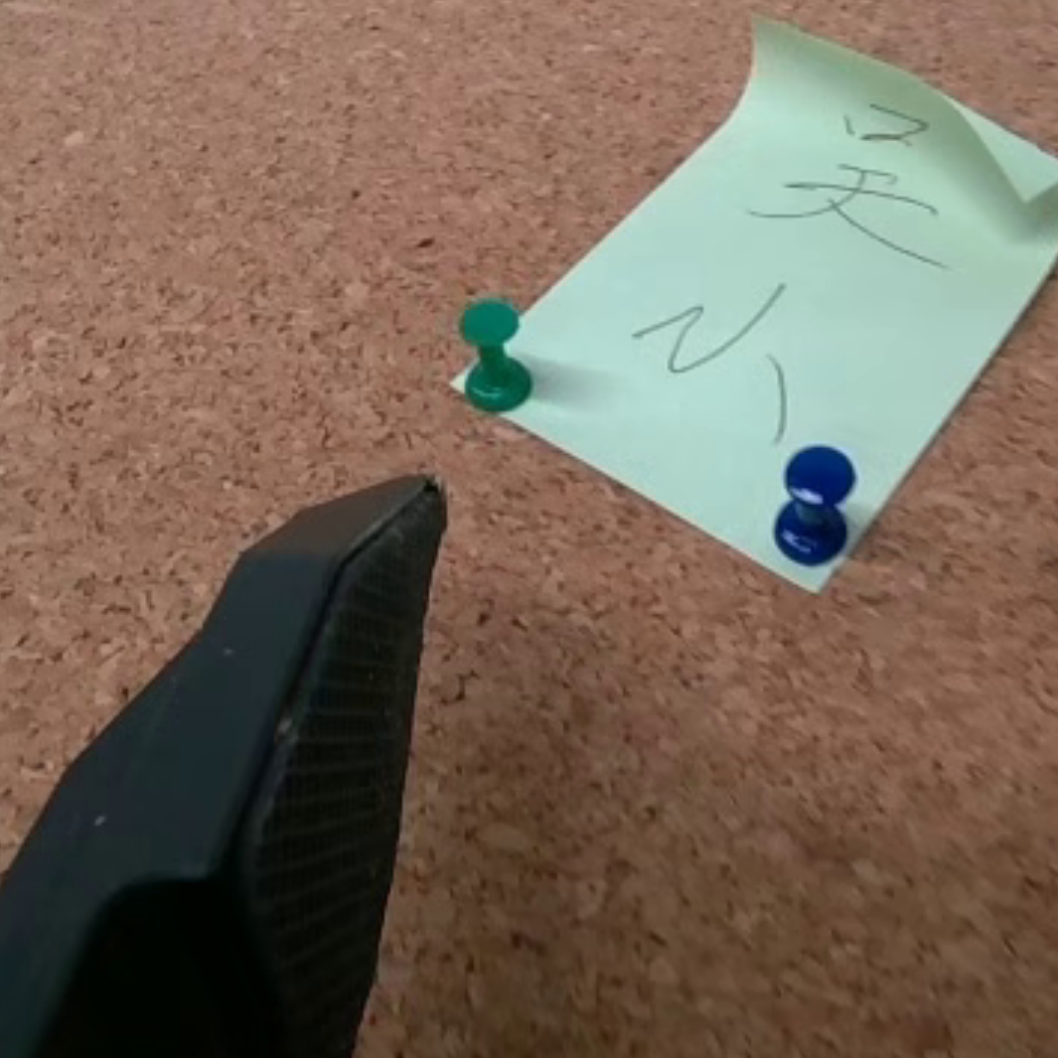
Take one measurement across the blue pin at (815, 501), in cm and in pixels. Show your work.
Real span ~ 1.2 cm
Edge pixels: (804, 564), (826, 447)
Span in the image = sqrt((826 - 804)**2 + (564 - 447)**2) = 119 px
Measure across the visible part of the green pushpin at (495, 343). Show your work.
Real span ~ 1.3 cm
Edge pixels: (491, 299), (501, 408)
Span in the image = sqrt((501 - 491)**2 + (408 - 299)**2) = 109 px
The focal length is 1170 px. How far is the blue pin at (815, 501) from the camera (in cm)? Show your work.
Depth = focal length * real span / span in the image = 1170 * 1.2 / 119 = 11.8 cm
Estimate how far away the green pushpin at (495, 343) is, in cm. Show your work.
Depth = focal length * real span / span in the image = 1170 * 1.3 / 109 = 14.0 cm
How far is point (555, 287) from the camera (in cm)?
14.7
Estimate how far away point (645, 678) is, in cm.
11.1
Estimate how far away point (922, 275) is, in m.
0.14
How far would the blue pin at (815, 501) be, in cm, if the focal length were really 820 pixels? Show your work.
Depth = focal length * real span / span in the image = 820 * 1.2 / 119 = 8.3 cm
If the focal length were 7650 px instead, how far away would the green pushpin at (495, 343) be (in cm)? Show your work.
Depth = focal length * real span / span in the image = 7650 * 1.3 / 109 = 91.2 cm
